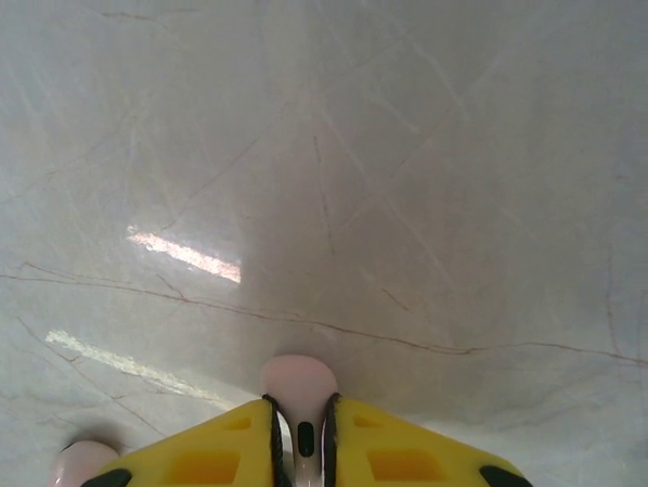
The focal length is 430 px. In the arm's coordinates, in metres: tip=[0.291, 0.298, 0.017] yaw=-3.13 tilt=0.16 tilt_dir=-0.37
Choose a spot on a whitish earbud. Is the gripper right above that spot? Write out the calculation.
Whitish earbud: at (299, 380)
Spot straight below the gripper: (302, 422)
Error right in the picture ≈ -0.001 m
Error up in the picture ≈ 0.009 m
Picture right, in the arm's axes = (cos(yaw), sin(yaw)) = (cos(-3.13), sin(-3.13)) = (-1.000, -0.012)
Picture up, in the arm's axes = (-sin(yaw), cos(yaw)) = (0.012, -1.000)
Move = error right · picture right + error up · picture up = -0.001 · (-1.000, -0.012) + 0.009 · (0.012, -1.000) = (0.001, -0.009) m
Goal = tip + move = (0.291, 0.298) + (0.001, -0.009) = (0.292, 0.289) m
Length of the move = √(0.001² + (-0.009)²) = 0.009 m
Lined up (within 0.02 m)? 0.009 < 0.02, so yes
